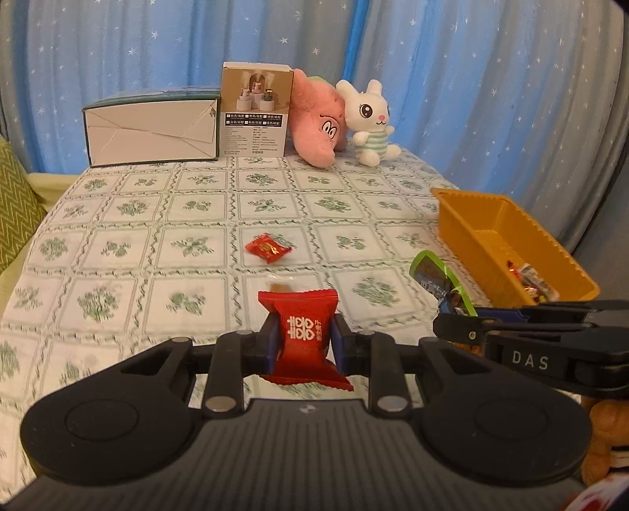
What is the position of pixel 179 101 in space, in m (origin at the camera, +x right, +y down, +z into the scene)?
(-0.223, -0.258, 0.435)

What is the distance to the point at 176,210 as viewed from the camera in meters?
0.377

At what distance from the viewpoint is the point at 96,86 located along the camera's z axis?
669mm

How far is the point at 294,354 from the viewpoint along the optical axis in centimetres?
13.1

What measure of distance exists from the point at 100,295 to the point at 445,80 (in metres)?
0.955

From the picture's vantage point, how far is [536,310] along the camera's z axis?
0.155 metres

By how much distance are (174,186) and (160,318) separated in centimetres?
25.7

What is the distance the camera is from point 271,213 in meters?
0.401

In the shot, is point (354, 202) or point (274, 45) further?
point (274, 45)

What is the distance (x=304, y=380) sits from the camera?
13.1 cm

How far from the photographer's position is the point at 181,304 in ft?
0.865

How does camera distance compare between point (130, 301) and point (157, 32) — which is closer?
point (130, 301)

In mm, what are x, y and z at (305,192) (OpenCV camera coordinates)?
(-3, -88, 459)

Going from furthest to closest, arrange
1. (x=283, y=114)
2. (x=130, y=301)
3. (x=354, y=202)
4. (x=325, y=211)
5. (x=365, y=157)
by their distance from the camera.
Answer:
(x=365, y=157)
(x=283, y=114)
(x=354, y=202)
(x=325, y=211)
(x=130, y=301)

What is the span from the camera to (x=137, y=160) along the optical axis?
0.471m

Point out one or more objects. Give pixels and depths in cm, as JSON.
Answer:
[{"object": "long white box", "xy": [151, 132], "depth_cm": 45.2}, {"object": "worktop", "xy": [197, 252], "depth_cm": 32.3}, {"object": "pink plush", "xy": [319, 126], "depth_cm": 54.6}, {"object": "taller brown box", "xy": [256, 114], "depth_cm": 50.5}, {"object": "white rabbit", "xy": [370, 124], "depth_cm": 54.2}, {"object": "small red sweet", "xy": [269, 248], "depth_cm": 32.4}]

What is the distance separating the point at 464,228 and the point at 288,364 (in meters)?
0.319

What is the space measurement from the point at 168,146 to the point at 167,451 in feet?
1.773
